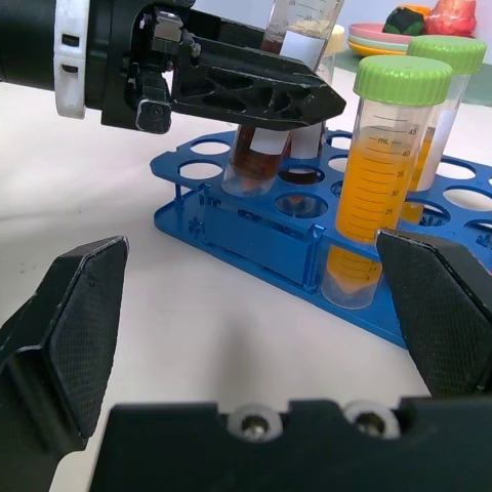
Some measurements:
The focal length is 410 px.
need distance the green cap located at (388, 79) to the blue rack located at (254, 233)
9.7 centimeters.

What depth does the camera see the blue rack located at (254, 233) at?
21.1 centimeters.

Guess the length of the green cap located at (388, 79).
3.3 centimeters.

